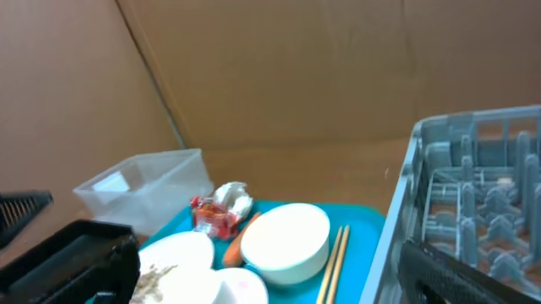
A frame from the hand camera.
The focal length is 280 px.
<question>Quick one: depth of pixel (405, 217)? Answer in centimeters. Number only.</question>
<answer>27.0</answer>
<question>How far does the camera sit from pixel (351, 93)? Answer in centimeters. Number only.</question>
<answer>61.9</answer>
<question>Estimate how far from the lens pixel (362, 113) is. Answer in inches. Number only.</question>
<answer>24.7</answer>
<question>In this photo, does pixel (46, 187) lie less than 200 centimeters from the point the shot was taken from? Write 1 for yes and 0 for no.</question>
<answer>1</answer>
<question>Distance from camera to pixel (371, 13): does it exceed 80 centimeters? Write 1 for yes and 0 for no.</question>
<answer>0</answer>
